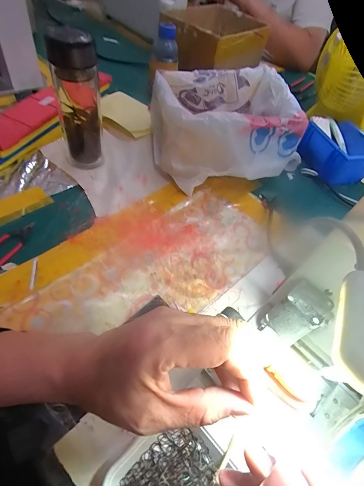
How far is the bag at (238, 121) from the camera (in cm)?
54.7
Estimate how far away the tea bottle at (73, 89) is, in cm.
45.7
